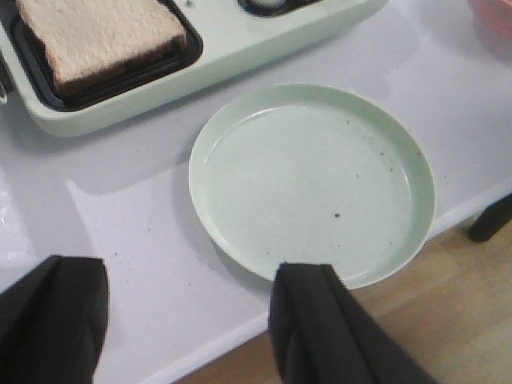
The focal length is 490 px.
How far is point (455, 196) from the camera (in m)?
0.385
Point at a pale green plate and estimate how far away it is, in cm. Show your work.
Position in the image: (306, 175)
Edges: (189, 172), (434, 196)
Apparent size = sqrt((434 - 189)**2 + (196 - 172)**2) = 246 px
Physical size ~ 18.3 cm
Distance from the camera = focal length * physical size / apparent size = 490 * 18.3 / 246 = 36.5 cm
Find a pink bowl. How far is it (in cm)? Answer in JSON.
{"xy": [490, 7], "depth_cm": 43.1}
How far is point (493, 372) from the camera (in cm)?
103.5
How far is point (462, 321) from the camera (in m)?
1.087
